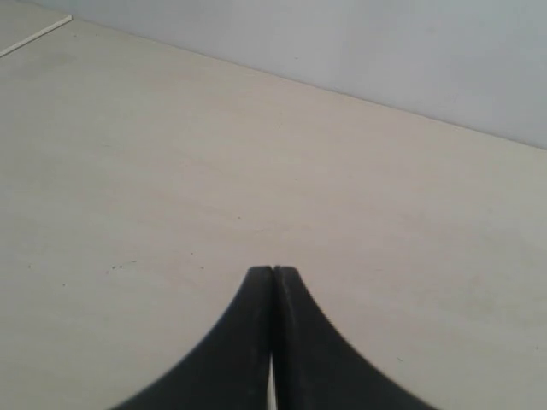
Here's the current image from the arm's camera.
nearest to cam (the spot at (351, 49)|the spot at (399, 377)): the spot at (399, 377)
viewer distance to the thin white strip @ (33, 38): 574 millimeters
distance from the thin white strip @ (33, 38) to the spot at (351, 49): 438 millimeters
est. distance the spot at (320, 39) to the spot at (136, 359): 493 millimeters
